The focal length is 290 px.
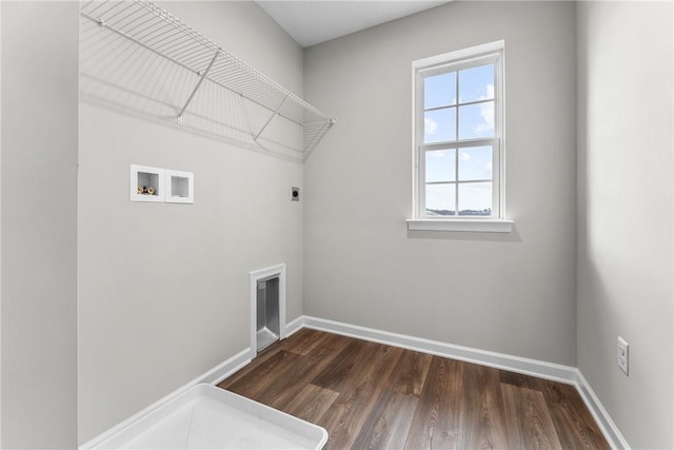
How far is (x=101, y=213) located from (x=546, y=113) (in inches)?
98.2

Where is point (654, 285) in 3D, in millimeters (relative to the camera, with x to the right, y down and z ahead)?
(1151, 218, 1037)

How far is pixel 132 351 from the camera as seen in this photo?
137 centimetres

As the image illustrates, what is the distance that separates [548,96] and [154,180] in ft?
7.74

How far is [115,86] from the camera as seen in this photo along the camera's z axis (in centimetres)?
129

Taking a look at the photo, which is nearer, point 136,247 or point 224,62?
point 136,247

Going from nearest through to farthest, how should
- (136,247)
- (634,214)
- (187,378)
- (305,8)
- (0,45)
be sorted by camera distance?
1. (0,45)
2. (634,214)
3. (136,247)
4. (187,378)
5. (305,8)

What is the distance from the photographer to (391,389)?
5.62 feet

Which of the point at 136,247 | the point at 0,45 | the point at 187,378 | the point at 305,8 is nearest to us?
the point at 0,45

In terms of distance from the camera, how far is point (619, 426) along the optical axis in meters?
1.25

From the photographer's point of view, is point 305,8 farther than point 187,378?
Yes

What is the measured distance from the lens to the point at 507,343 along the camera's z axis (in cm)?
193

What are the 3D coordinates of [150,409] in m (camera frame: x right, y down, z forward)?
(-0.93, 0.92, 1.43)

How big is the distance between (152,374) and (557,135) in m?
2.67

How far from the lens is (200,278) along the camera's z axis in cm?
170

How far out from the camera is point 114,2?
50.2 inches

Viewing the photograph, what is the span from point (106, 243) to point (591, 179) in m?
2.44

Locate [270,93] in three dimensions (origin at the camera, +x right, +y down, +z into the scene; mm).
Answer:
(-497, -978, 2127)

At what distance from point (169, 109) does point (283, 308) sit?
1.63 meters

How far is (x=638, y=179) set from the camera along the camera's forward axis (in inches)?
44.6

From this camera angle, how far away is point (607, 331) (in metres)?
1.38

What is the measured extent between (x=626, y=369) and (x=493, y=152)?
1384mm
